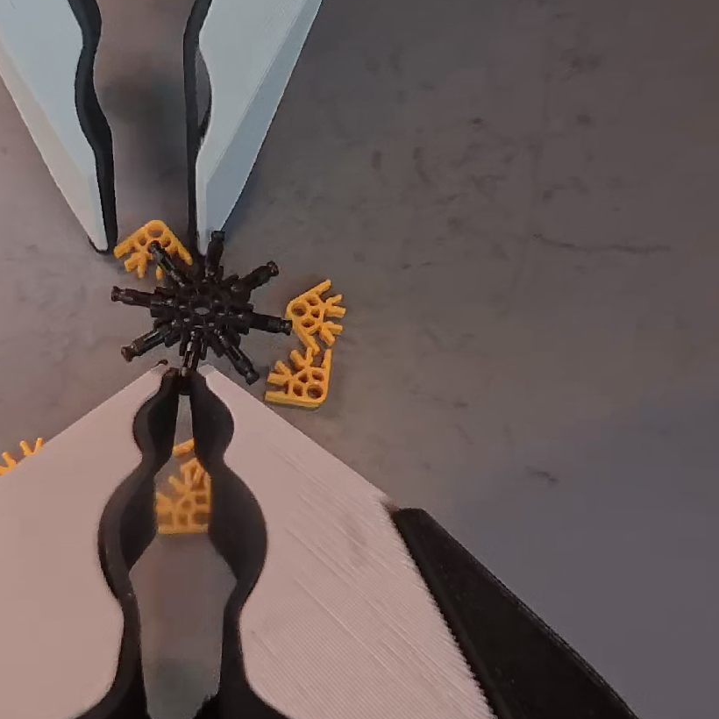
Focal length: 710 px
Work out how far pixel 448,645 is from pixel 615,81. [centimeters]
Approximately 20.1 centimeters.
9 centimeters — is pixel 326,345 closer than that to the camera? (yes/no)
No
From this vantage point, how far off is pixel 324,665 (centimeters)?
Somewhere near 7.3 centimeters.
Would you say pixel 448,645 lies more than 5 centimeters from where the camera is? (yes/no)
Yes
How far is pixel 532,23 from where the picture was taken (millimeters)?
I'd say 239 millimeters.
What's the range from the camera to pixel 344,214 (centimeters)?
19.8 centimeters or so.
